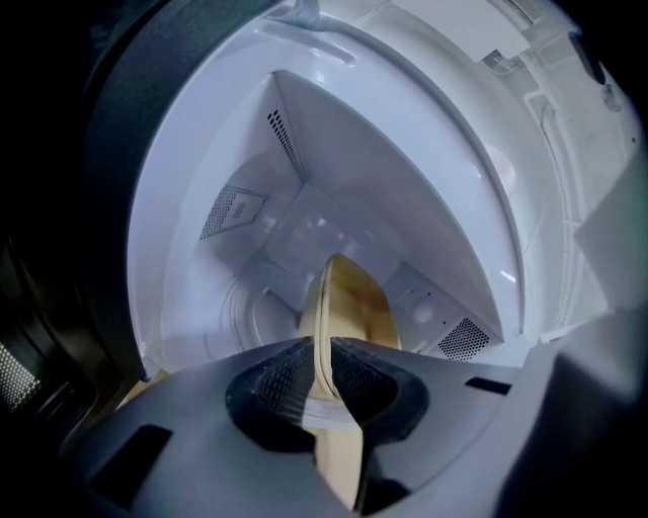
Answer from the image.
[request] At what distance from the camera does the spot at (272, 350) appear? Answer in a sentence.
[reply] From where the picture was taken, the spot at (272, 350) is about 7.9 centimetres away.
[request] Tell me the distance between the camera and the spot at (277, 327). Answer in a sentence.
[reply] The distance between the camera and the spot at (277, 327) comes out to 20.4 centimetres.
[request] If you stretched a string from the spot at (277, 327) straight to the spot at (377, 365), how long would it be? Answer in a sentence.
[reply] The spot at (377, 365) lies at a distance from the spot at (277, 327) of about 17.3 centimetres.
